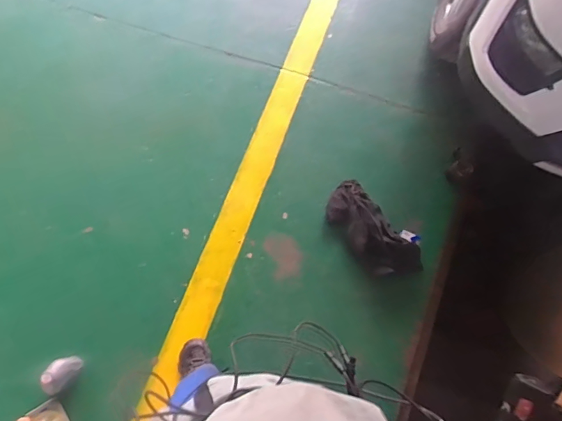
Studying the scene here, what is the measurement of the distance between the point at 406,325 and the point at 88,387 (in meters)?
1.138

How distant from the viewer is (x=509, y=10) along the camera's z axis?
129.9cm

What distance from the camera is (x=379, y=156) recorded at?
73.26 inches

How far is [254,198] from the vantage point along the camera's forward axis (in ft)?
5.363

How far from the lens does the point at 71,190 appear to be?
4.744ft

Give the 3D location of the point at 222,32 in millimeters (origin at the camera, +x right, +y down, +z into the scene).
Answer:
(-262, -763, 1854)

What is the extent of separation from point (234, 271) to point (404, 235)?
2.031 ft

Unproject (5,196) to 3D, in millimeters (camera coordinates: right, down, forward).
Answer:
(-990, -52, 1388)

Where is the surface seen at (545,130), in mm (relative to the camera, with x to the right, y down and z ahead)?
(719, -217, 1346)

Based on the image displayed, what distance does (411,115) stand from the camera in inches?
71.34

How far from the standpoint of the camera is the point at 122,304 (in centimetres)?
145.2

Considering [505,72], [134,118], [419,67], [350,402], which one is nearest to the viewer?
[350,402]

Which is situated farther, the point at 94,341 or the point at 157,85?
the point at 157,85

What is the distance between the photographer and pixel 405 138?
1.826 meters

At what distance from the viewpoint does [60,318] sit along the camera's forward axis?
1.406 meters

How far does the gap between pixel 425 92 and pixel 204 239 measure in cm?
103.5

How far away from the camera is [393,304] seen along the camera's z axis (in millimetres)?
1578

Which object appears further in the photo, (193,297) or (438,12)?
(438,12)

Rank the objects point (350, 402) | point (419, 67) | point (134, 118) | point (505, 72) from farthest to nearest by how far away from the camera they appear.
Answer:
point (419, 67)
point (134, 118)
point (505, 72)
point (350, 402)

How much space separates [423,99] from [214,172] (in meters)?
0.868

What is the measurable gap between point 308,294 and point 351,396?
95.2 centimetres

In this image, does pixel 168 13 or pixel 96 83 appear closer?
pixel 96 83

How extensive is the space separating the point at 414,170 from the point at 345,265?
1.689 ft
